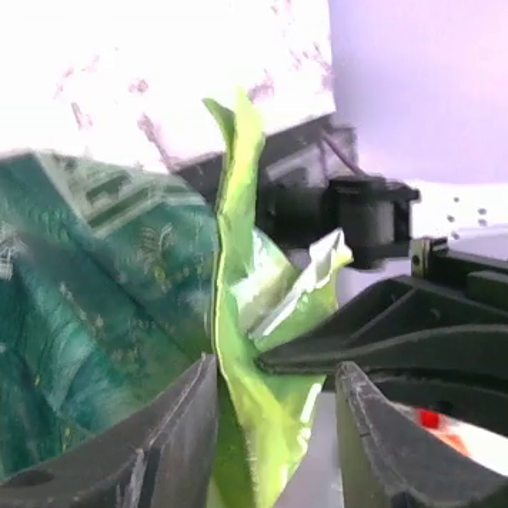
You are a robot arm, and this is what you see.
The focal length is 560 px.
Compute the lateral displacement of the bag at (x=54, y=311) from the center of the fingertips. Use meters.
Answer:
left by 0.080 meters
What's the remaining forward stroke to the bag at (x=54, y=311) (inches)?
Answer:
1.7 inches
